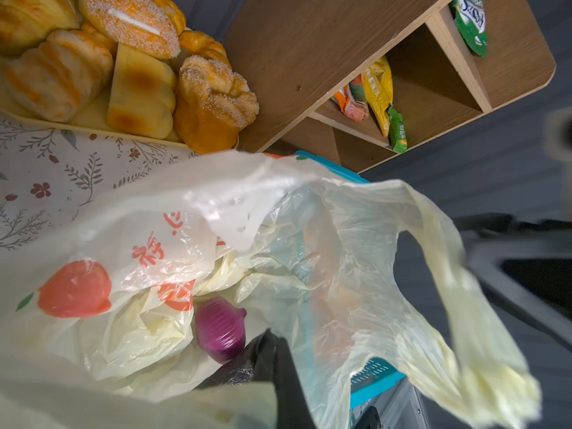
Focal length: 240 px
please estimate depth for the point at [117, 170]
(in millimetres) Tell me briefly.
301 millimetres from the camera.

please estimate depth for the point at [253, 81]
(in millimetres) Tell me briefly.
407 millimetres from the camera.

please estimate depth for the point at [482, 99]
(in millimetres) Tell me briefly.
397 millimetres from the camera.

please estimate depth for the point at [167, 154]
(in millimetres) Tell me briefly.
353 millimetres from the camera.

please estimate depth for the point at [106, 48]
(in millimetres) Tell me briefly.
287 millimetres from the camera.

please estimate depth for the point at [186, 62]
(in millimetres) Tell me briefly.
326 millimetres from the camera.

